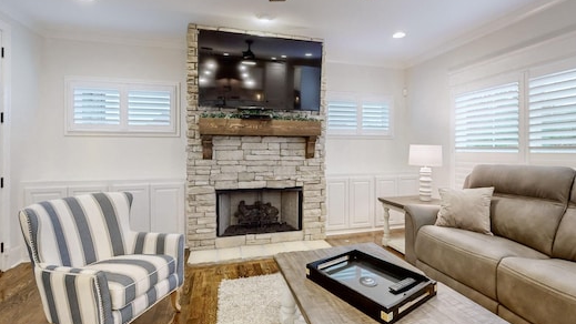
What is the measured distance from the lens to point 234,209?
154 inches

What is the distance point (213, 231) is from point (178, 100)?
5.89ft

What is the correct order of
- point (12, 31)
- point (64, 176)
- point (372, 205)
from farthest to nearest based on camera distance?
point (372, 205)
point (64, 176)
point (12, 31)

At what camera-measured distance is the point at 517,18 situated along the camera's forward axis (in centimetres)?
285

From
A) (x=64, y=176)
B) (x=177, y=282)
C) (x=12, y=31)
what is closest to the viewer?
(x=177, y=282)

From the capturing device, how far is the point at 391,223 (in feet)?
14.7

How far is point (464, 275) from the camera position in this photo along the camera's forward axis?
7.02ft

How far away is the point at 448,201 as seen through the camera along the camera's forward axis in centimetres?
267

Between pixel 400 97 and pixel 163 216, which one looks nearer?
pixel 163 216

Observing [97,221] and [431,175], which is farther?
[431,175]

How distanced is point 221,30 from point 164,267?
2.56 metres

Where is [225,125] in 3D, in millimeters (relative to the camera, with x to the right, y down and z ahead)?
(-717, -427, 3312)

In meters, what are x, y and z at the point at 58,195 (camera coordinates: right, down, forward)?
(-2.61, 0.38, 3.34)

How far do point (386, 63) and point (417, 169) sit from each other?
1.81 metres

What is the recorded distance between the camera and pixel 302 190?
3821mm

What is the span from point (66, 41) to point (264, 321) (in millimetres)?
3939

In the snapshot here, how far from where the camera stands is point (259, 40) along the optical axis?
3.31 metres

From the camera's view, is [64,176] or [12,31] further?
[64,176]

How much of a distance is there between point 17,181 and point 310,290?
3541 millimetres

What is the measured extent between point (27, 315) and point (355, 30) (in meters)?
4.10

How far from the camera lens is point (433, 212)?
279 centimetres

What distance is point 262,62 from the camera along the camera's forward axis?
3.38 meters

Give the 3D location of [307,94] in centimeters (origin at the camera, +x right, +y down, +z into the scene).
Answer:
(26, -86, 359)
